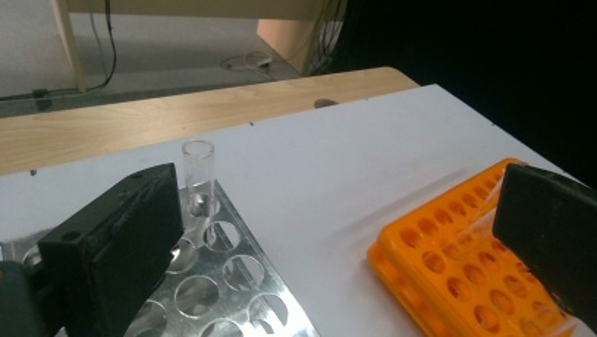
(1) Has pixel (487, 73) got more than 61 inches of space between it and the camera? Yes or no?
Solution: no
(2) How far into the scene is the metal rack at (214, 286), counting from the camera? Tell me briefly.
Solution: The depth of the metal rack at (214, 286) is 6 inches.
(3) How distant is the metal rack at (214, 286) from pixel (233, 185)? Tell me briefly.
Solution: The direct distance between pixel (233, 185) and the metal rack at (214, 286) works out to 6 inches.
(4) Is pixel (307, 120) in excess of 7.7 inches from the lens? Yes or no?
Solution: yes
